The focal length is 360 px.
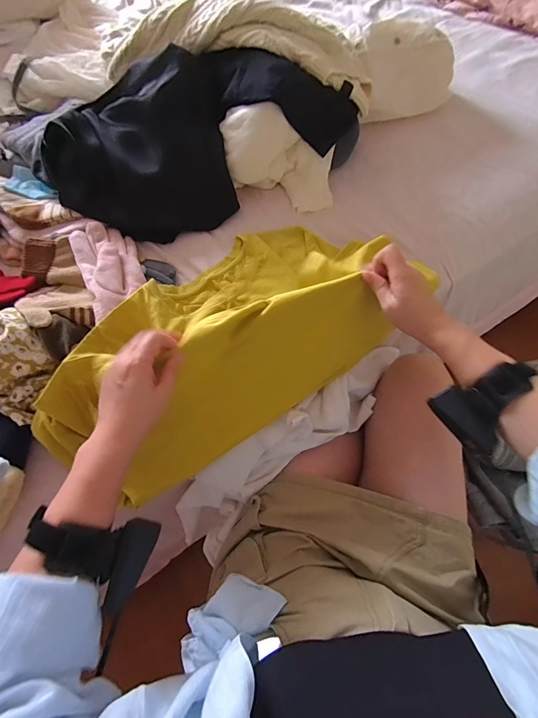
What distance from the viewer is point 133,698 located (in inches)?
9.88

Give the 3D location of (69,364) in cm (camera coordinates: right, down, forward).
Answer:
(-23.9, 0.6, 42.7)

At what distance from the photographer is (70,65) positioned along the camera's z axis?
2.309ft

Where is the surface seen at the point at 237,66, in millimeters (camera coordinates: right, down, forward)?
(-50, -459, 560)

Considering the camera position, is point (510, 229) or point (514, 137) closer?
point (510, 229)

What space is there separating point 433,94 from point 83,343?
769 millimetres

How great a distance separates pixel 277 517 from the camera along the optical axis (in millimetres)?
473

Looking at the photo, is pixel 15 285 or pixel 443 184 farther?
pixel 443 184

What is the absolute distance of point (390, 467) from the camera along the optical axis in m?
0.50

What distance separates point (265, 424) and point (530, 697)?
0.36 metres

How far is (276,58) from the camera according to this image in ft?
1.74

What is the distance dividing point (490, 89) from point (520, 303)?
450 millimetres

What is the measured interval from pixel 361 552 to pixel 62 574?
32.1 cm

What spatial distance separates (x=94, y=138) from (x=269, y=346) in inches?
17.25

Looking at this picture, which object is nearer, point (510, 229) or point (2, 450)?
point (2, 450)

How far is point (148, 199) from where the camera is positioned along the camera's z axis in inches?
22.23

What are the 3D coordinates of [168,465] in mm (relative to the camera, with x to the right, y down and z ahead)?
(-127, 135, 451)

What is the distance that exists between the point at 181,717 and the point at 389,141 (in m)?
0.83

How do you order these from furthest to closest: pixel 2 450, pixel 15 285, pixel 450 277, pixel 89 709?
pixel 450 277
pixel 15 285
pixel 2 450
pixel 89 709

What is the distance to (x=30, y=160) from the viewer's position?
62.2cm

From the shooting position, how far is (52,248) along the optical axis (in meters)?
0.55

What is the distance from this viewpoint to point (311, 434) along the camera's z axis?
0.51 meters

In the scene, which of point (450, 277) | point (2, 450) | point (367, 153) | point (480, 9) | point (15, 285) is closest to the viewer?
point (2, 450)
